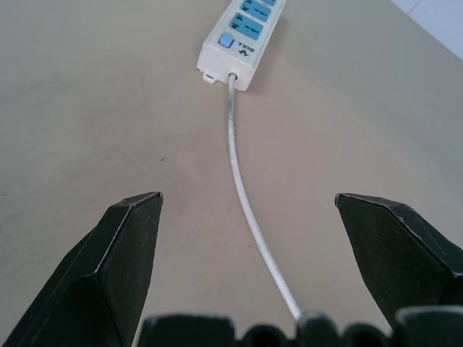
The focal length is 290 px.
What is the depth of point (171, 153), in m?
0.25
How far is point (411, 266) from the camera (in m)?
0.07
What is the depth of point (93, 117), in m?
0.24
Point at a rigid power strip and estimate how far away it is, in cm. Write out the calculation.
Pixel: (234, 48)
Endpoints: (215, 26), (264, 48)
Size in the image = sqrt((264 - 215)**2 + (48 - 26)**2) = 54 px
Real size ~ 5.5 cm
Distance = focal length * real size / size in the image = 290 * 5.5 / 54 = 29.5 cm
